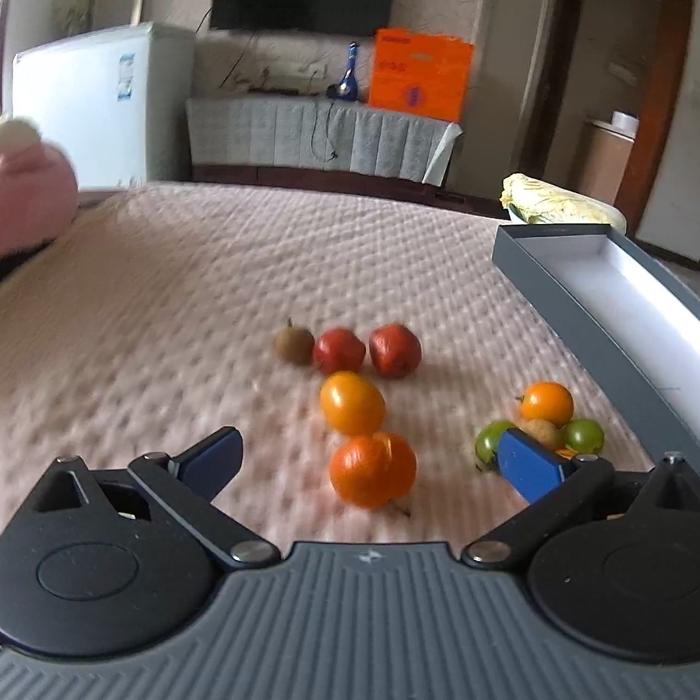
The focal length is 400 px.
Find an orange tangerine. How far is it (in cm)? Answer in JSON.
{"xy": [373, 469], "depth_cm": 16.6}
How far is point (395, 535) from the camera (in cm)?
17.3
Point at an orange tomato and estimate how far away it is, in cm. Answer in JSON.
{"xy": [353, 402], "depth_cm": 20.7}
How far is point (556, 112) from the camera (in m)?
2.859
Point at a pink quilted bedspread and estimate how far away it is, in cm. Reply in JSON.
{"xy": [167, 301], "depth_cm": 29.1}
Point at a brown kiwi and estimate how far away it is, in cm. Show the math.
Position in the image: (295, 344)
Endpoints: (277, 334), (311, 354)
Size in pixels = sqrt((311 - 277)^2 + (354 - 334)^2) = 39 px
Real size: about 2.6 cm
Depth = focal length * real size / size in pixels = 400 * 2.6 / 39 = 26.7 cm
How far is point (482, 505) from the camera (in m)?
0.192
